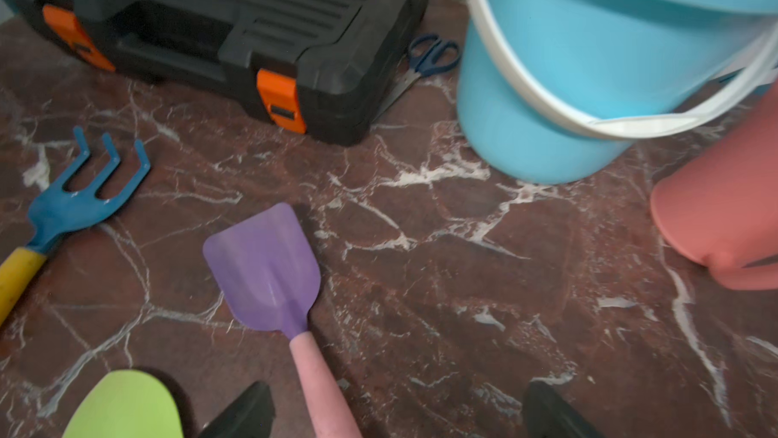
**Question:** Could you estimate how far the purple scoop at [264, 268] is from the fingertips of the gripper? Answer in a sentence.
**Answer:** From the end effector fingertips to the purple scoop at [264, 268] it is 179 mm.

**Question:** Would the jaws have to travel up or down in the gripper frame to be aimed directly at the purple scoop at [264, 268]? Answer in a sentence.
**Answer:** In the tool frame, pointing straight at the purple scoop at [264, 268] requires the gripper to move down.

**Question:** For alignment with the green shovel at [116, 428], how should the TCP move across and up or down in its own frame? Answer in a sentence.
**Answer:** The in-plane displacement from the gripper axis to the green shovel at [116, 428] amounts to 186 mm left and 106 mm down.

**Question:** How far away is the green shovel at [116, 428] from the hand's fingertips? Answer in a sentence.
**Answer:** The distance from the fingertips to the green shovel at [116, 428] is 221 mm.

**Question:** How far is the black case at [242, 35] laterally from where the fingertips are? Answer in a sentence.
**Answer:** Relative to the jaws, the side-to-side position of the black case at [242, 35] is 135 mm left.

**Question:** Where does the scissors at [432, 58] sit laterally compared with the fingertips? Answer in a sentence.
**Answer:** The lateral offset of the scissors at [432, 58] from the gripper fingertips is 40 mm right.

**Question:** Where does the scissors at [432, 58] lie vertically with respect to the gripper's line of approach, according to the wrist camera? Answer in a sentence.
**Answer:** Relative to where the jaws point in the wrist view, the scissors at [432, 58] are 106 mm up.

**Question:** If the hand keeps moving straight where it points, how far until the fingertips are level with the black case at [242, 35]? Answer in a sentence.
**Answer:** Looking down the gripper's axis, the fingertips are behind the black case at [242, 35] by 228 mm.

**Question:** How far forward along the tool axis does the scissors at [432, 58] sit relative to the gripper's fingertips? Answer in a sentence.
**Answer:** For the fingertips to be even with the scissors at [432, 58], the arm must advance 341 mm.

